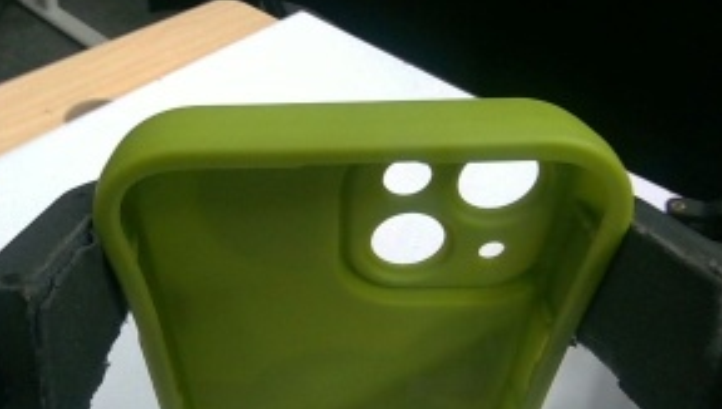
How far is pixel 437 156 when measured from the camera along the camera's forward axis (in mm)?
73

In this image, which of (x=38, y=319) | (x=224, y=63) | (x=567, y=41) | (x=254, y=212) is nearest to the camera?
(x=38, y=319)

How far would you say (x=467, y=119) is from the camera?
0.078 metres

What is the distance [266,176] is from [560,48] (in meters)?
1.040

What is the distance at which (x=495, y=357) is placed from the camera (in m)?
0.104

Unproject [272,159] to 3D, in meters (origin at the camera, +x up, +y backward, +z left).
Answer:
(0.006, -0.069, 0.011)

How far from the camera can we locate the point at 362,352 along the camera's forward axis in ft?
0.330

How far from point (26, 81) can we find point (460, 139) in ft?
1.496

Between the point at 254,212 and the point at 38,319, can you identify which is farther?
the point at 254,212

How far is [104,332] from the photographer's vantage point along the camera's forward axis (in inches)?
3.09

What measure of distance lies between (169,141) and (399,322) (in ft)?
0.168

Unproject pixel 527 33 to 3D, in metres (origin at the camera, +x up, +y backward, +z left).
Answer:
(0.321, -1.048, -0.311)

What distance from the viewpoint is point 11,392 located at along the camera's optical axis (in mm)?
64

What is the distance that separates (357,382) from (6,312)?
6.5 centimetres

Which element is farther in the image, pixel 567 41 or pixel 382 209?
pixel 567 41

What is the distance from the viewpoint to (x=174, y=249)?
0.084 meters

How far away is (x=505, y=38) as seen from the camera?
1086 mm

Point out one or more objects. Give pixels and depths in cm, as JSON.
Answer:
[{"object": "case", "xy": [317, 362], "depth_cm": 10.1}]
